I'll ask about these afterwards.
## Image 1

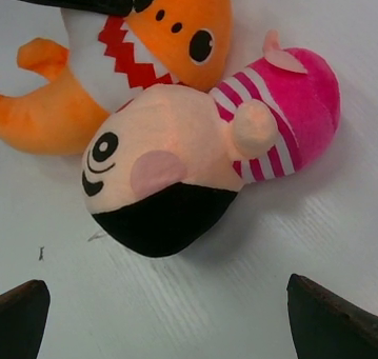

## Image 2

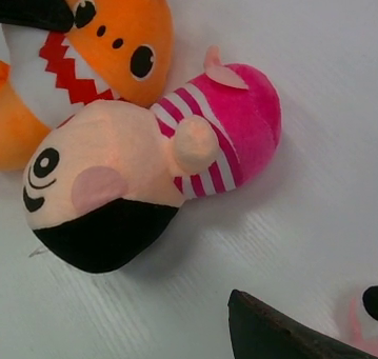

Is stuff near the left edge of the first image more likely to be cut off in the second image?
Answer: yes
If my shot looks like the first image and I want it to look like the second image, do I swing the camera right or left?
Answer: right
